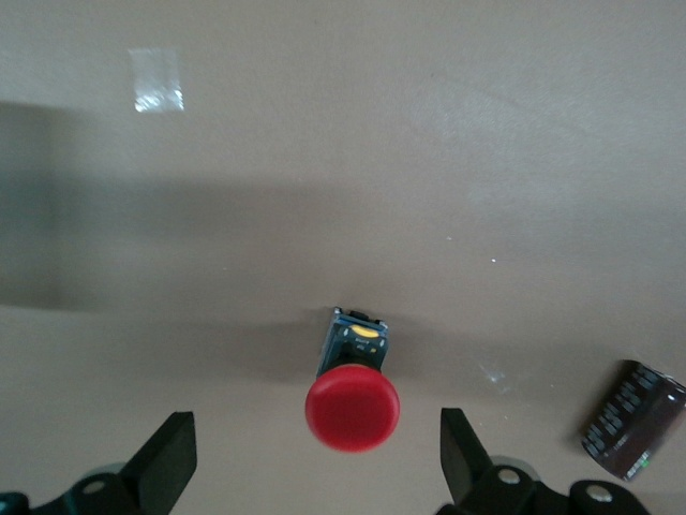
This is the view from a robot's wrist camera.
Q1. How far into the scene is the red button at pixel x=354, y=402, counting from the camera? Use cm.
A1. 16.8 cm.

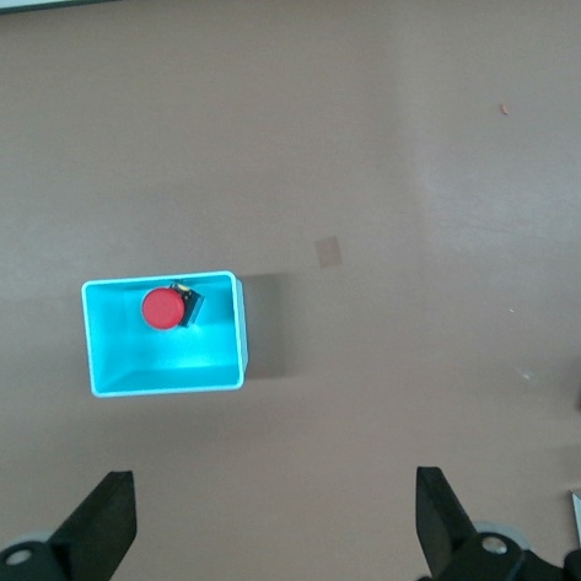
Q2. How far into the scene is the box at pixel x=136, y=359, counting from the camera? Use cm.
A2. 50.9 cm.

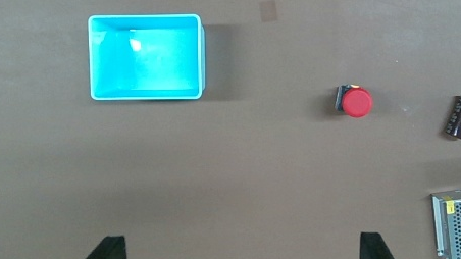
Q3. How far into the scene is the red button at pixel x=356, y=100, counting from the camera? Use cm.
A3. 50.6 cm.

